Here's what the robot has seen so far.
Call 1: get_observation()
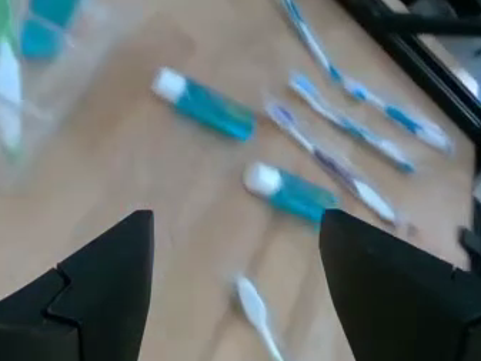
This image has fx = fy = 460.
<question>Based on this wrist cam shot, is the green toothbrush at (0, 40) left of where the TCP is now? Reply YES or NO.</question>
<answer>YES</answer>
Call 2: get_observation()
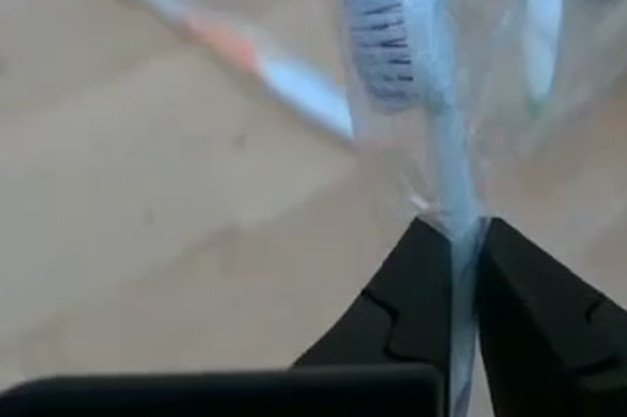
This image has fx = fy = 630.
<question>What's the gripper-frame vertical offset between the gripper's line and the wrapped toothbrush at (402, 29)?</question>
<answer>Shift 0.034 meters up to line up.</answer>
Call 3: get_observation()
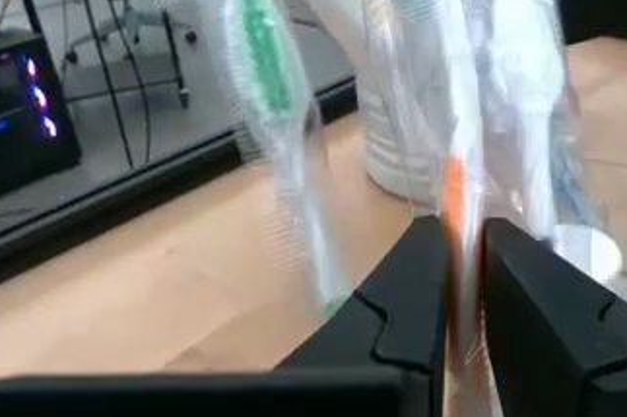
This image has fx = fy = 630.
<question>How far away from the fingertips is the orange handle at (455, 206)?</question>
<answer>roughly 0.007 meters</answer>
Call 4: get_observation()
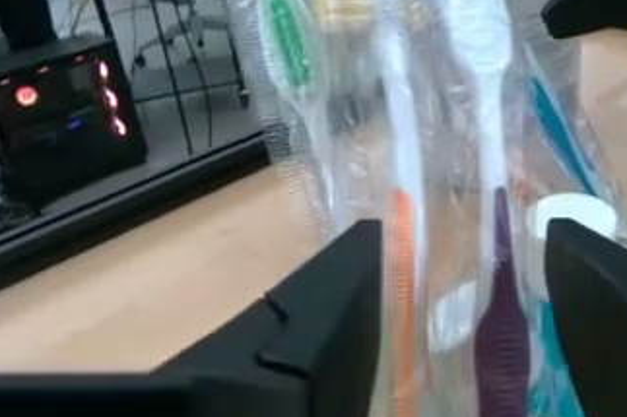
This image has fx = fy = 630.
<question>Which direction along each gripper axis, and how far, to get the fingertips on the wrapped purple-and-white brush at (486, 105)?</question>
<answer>Looks like 0.006 meters to the right, 0.018 meters up and 0.021 meters forward.</answer>
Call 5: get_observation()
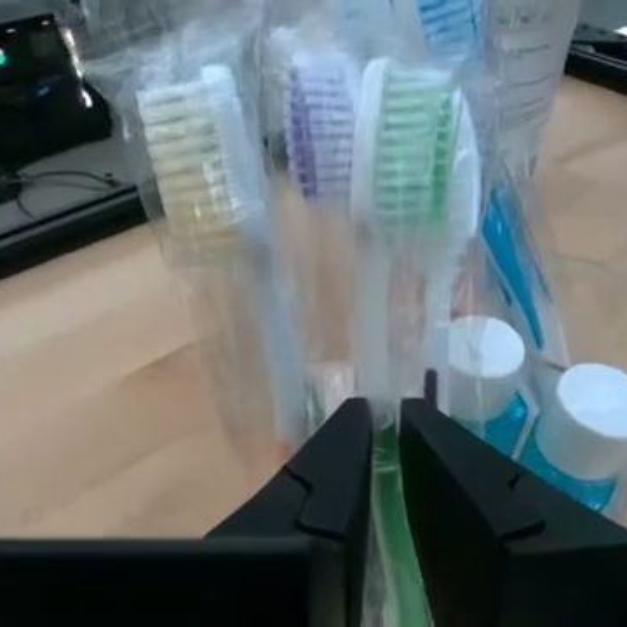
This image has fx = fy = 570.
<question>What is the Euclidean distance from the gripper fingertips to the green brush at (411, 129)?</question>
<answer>The green brush at (411, 129) is 0.053 meters away.</answer>
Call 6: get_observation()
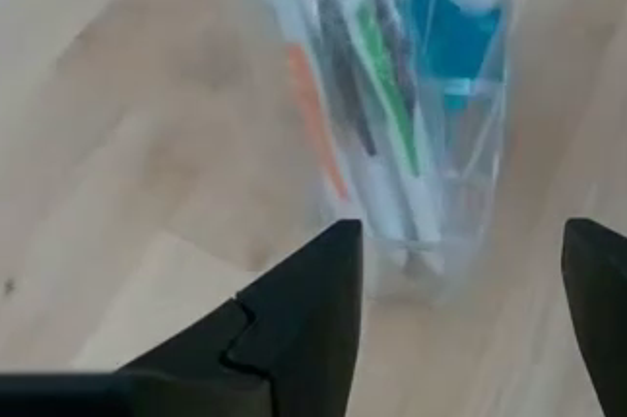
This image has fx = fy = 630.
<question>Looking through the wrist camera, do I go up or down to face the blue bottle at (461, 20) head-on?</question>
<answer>The gripper should go up.</answer>
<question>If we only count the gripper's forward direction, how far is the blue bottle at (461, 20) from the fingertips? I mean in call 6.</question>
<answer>It's 0.132 meters.</answer>
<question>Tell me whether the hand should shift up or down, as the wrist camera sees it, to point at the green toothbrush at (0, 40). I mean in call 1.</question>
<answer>Up, toward the green toothbrush at (0, 40).</answer>
